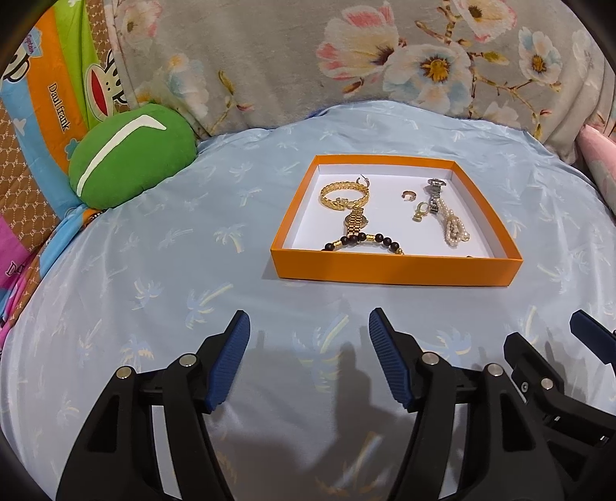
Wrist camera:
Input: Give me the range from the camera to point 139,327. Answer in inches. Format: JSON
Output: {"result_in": 6.6}
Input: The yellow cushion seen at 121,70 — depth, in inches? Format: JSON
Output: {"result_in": null}
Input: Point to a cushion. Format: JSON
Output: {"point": [131, 166]}
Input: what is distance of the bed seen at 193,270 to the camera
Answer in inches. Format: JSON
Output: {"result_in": 8.6}
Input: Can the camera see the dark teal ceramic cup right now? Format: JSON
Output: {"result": false}
